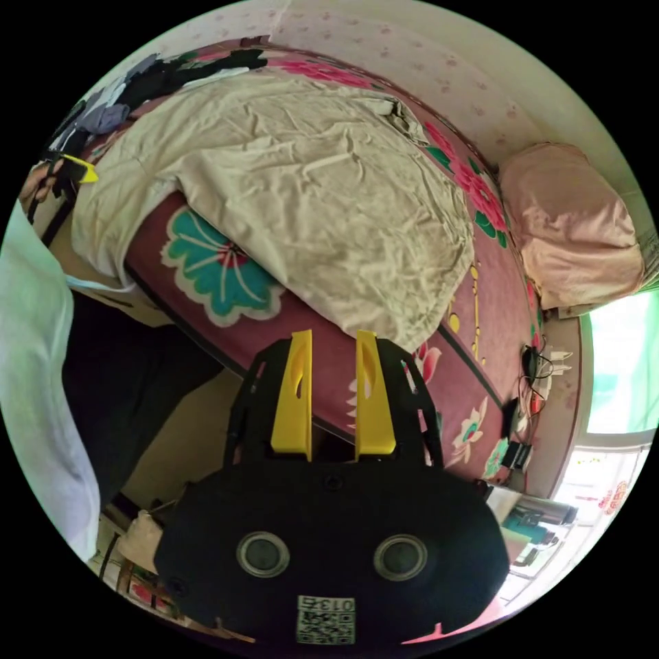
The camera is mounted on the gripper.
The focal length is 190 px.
Q1. Quick one: how much further out is the point at column 494, row 322 than the point at column 414, row 243?
1. 92 millimetres
2. 44 millimetres
A1. 1

Q2. From this vantage point, how far off is the point at column 283, row 365?
1. 90 millimetres
2. 180 millimetres
3. 45 millimetres
A2. 1

Q3. distance from the point at column 414, row 243 to the point at column 371, row 308?
1. 951 millimetres
2. 168 millimetres
3. 299 millimetres
4. 533 millimetres
A3. 2

Q4. Estimate the distance from the camera to the point at column 481, row 310.
1. 751 millimetres
2. 354 millimetres
A4. 2

Q5. What depth does the camera see the point at column 318, row 339 at?
1. 2317 millimetres
2. 493 millimetres
3. 227 millimetres
4. 1069 millimetres
A5. 3

Q6. How far apart, point to point, are the point at column 283, row 365 and the point at column 481, row 310?
1. 454 millimetres
2. 169 millimetres
3. 744 millimetres
4. 277 millimetres
A6. 1

Q7. Along the viewing direction, how far away is the point at column 248, row 220?
1. 912 millimetres
2. 536 millimetres
3. 186 millimetres
4. 315 millimetres
A7. 3

Q8. Depth reading at the point at column 371, row 308?
1. 219 millimetres
2. 112 millimetres
A8. 1

